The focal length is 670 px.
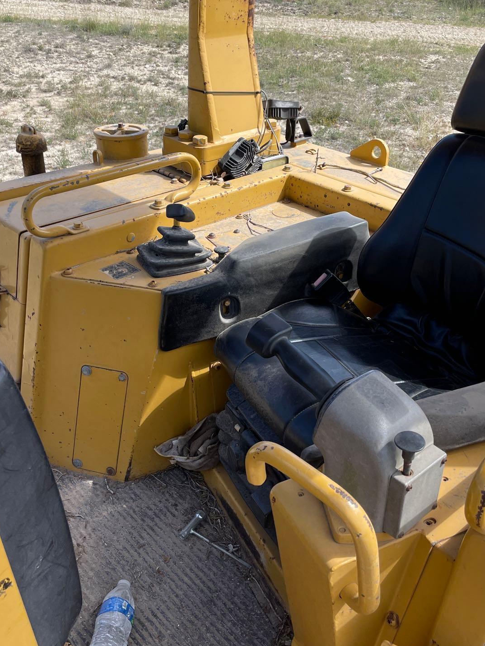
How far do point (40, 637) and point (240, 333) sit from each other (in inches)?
53.4

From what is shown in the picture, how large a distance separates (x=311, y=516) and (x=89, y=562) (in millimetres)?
1151

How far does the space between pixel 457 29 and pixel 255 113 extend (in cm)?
1180

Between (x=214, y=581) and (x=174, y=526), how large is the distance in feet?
0.94

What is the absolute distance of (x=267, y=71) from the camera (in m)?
9.31

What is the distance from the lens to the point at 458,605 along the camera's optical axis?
5.12 feet

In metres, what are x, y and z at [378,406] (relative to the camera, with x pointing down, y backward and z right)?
(0.19, -1.57, 0.32)

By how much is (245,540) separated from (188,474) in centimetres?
43

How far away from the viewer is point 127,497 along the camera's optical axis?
2.70 m

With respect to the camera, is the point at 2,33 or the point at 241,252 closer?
the point at 241,252

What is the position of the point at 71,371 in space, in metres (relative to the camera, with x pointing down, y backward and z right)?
(0.19, -2.59, -0.66)

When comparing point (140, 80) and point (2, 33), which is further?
point (2, 33)

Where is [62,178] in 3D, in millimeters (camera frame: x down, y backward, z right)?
(-568, -2594, -709)

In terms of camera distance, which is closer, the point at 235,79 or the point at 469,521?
the point at 469,521

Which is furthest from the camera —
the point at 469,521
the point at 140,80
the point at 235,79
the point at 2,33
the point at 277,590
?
the point at 2,33

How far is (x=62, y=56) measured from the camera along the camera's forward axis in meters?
10.1

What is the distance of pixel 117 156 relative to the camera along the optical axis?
10.9ft

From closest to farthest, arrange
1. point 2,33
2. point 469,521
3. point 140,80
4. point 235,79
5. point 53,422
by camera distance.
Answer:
point 469,521, point 53,422, point 235,79, point 140,80, point 2,33

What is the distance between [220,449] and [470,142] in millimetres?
1483

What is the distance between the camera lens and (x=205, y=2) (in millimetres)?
3022

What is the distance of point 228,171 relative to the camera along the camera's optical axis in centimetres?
319

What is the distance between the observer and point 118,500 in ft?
8.82

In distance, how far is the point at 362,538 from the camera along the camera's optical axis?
1345 mm
